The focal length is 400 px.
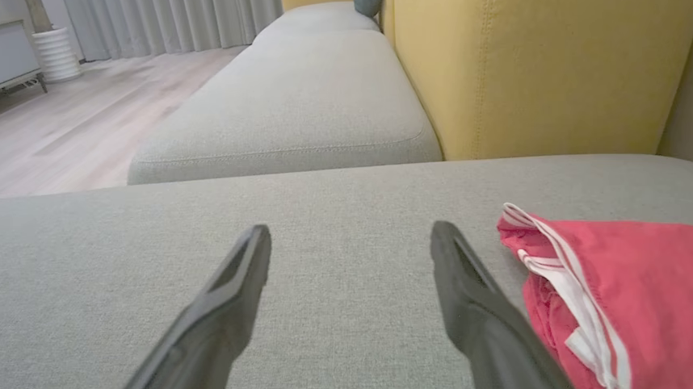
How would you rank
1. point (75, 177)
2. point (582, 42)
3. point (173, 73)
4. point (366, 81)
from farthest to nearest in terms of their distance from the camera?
point (173, 73)
point (75, 177)
point (366, 81)
point (582, 42)

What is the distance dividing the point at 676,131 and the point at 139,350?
0.720 m

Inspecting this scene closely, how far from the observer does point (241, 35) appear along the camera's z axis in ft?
12.020

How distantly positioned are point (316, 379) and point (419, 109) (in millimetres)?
629

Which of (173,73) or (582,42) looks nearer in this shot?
(582,42)

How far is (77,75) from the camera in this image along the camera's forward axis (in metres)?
3.167

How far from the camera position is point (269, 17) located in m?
3.587

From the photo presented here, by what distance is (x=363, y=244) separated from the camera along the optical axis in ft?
1.115

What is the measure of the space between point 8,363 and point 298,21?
1.924m

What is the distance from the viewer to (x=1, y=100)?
2747 mm

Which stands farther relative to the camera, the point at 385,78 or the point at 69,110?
the point at 69,110

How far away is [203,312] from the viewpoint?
0.077 m

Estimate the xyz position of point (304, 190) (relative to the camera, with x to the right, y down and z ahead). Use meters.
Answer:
(-0.047, -0.004, 0.441)

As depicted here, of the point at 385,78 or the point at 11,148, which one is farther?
the point at 11,148

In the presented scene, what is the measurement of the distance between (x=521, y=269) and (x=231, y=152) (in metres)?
0.510

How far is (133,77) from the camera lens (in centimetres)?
292.3

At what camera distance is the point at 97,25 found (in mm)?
3610

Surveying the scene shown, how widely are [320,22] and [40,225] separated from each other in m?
1.659

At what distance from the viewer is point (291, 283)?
12.04 inches

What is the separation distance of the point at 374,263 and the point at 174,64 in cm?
335.9

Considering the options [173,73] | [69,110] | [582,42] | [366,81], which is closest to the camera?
[582,42]

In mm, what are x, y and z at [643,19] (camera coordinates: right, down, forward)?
(376, -222, 497)

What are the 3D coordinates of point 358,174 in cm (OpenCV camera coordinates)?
(1.4, -2.3, 47.6)
